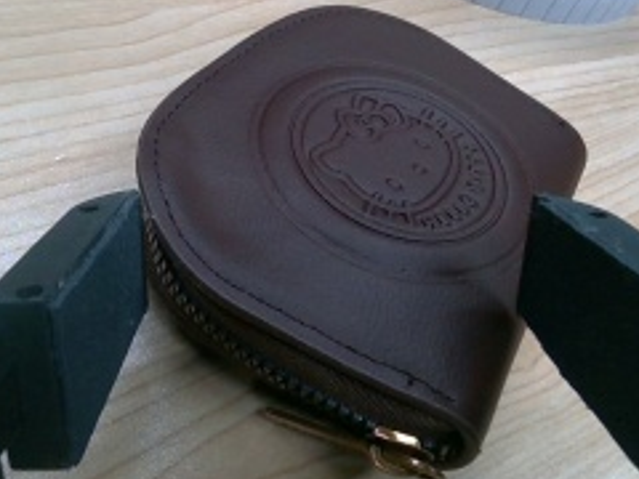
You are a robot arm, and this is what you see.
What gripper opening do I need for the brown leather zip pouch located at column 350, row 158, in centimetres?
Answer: 7.6 cm.
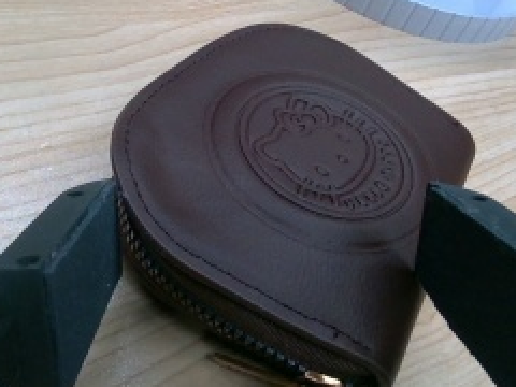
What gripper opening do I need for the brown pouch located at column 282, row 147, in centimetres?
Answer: 8.0 cm.
